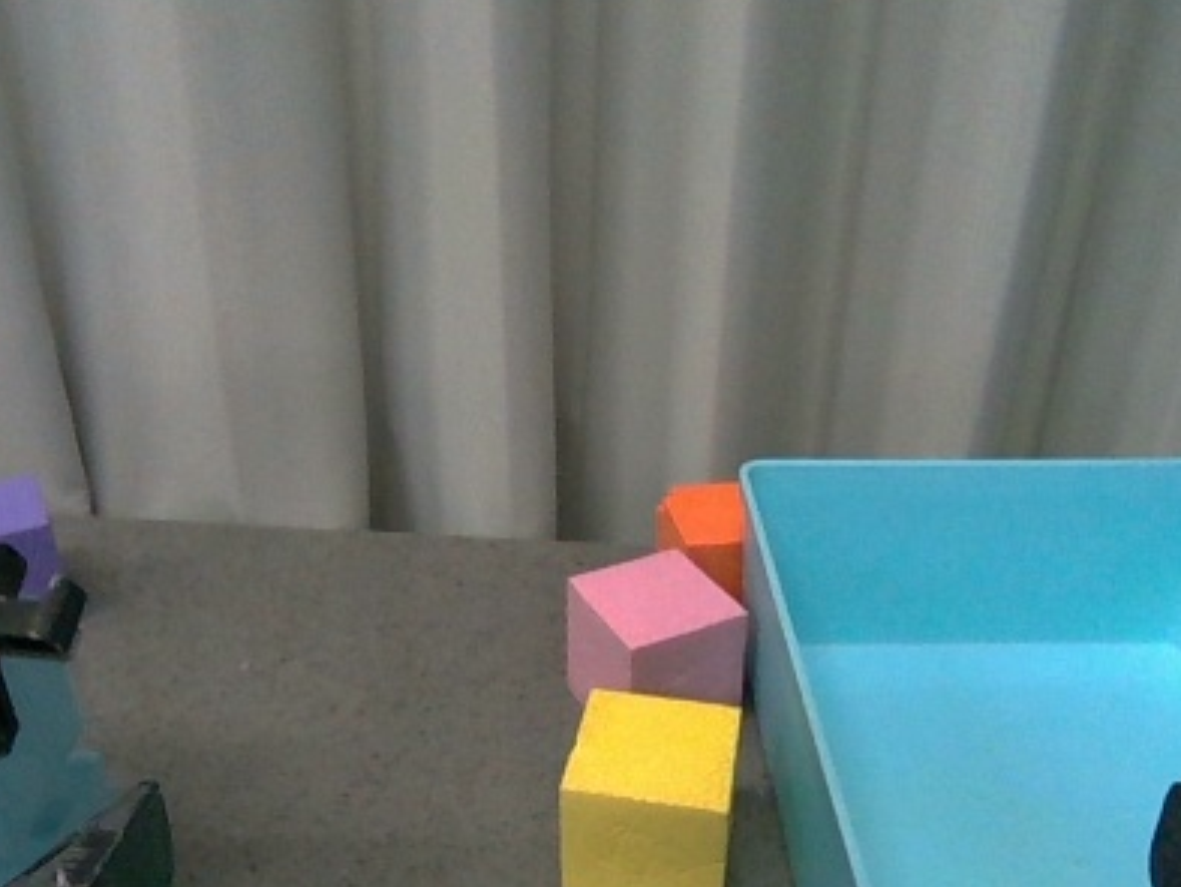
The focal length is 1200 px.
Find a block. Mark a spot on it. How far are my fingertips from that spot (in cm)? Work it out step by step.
Where the fingertips would meet: at (634, 816), depth ~ 10.0 cm
Block: at (647, 774), depth ~ 42.7 cm
Ahead = object depth - fingertip depth = 42.7 - 10.0 = 32.7 cm
Right of the fingertips ~ 3.0 cm
Down from the fingertips ~ 5.8 cm
Straight-line distance = sqrt(ahead**2 + right**2 + down**2) = sqrt(32.7**2 + 3.0**2 + 5.8**2) = 33.3 cm
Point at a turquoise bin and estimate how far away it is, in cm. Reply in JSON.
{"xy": [1008, 650], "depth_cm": 59.8}
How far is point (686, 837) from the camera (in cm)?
42.0
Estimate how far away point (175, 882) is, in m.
0.469
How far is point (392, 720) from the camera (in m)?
0.558
